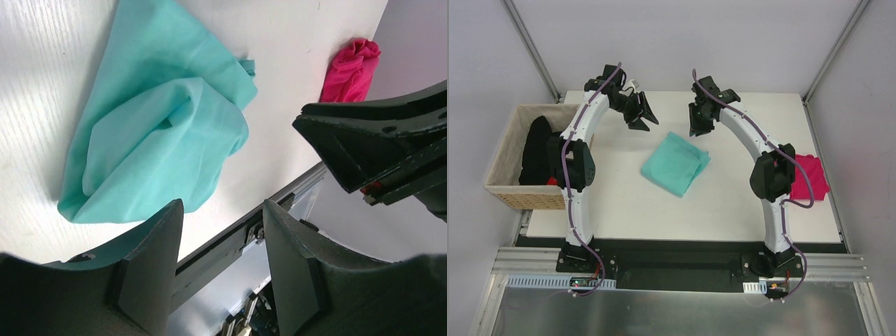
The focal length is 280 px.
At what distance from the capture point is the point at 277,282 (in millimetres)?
108

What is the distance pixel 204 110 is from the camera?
11.44 inches

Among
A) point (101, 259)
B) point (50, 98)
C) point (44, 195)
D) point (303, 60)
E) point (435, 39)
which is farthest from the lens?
point (435, 39)

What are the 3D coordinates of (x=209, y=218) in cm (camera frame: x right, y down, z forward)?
(-1.9, 7.8, 51.1)

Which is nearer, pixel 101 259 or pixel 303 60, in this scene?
pixel 101 259

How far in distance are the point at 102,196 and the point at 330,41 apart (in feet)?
1.567

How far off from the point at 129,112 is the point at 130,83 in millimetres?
27

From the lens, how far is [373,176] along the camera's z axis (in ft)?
0.715

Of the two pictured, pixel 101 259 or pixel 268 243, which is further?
pixel 268 243

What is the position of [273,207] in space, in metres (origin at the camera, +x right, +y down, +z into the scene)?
(0.025, 0.014, 0.126)

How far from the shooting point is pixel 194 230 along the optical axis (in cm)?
49.5

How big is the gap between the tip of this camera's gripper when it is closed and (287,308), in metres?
0.071

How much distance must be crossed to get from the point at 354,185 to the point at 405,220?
71.7cm

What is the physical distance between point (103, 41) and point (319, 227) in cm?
99.8

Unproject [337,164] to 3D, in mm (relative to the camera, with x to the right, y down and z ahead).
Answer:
(105, -10, 239)

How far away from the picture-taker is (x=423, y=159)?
0.184 metres

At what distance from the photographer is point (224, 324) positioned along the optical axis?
38.85 inches

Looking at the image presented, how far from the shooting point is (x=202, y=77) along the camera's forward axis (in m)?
0.302

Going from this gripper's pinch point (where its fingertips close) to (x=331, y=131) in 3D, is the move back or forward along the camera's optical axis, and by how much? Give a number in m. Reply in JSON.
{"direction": "forward", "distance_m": 0.082}

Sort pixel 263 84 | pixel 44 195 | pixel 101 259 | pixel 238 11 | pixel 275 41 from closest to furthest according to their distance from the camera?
pixel 101 259 → pixel 44 195 → pixel 238 11 → pixel 275 41 → pixel 263 84

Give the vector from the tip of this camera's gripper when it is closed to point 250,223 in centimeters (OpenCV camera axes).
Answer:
(7.7, 9.8, 51.5)

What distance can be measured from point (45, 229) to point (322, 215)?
930mm

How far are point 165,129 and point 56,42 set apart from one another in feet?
0.341

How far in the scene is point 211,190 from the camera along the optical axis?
38.8cm

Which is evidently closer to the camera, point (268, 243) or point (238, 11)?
point (268, 243)

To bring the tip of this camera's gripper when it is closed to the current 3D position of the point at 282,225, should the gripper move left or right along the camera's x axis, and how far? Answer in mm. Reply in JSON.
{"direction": "right", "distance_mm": 25}

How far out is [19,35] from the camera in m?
0.186
